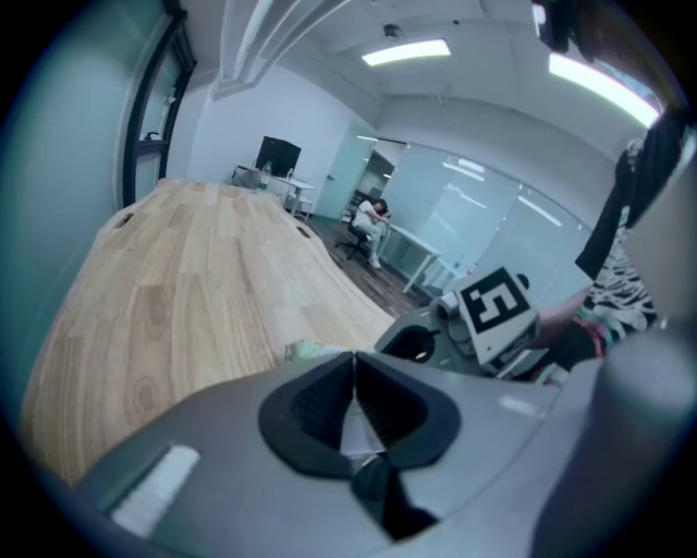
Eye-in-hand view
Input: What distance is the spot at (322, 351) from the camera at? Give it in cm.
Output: 20.0 centimetres.
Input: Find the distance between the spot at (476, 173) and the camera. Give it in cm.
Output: 209.0 centimetres.
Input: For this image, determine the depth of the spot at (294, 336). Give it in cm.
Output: 27.7 centimetres.
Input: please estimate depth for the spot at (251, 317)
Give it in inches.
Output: 10.5 inches.
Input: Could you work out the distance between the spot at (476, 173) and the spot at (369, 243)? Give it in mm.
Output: 2198 millimetres.
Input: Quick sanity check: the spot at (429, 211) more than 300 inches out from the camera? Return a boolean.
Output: False
